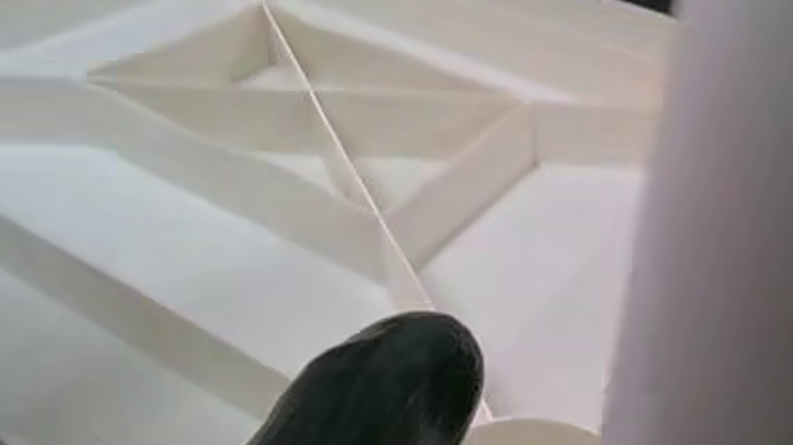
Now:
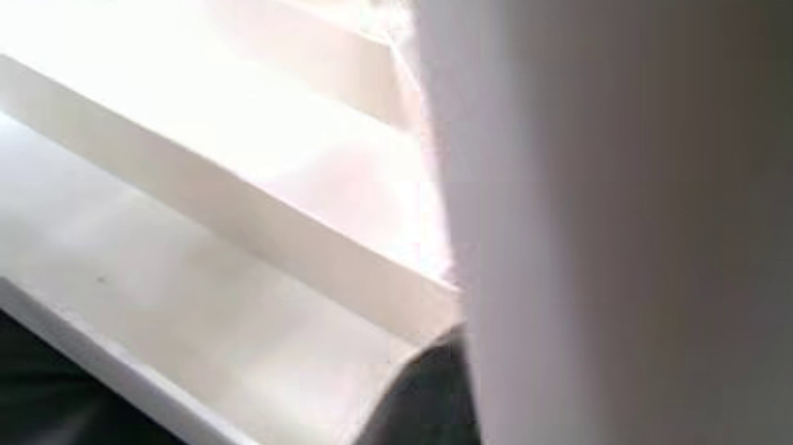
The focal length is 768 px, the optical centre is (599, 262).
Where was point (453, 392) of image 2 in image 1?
on the gripper
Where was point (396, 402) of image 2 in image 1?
on the gripper
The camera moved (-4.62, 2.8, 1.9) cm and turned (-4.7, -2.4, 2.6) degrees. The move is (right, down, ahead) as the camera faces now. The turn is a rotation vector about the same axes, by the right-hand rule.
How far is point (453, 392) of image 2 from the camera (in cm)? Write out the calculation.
Match in image 1: it moves with the camera, so can't triangulate
Estimated depth ≈ 6.5 cm
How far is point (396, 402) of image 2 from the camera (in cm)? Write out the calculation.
Match in image 1: it moves with the camera, so can't triangulate
Estimated depth ≈ 6.4 cm
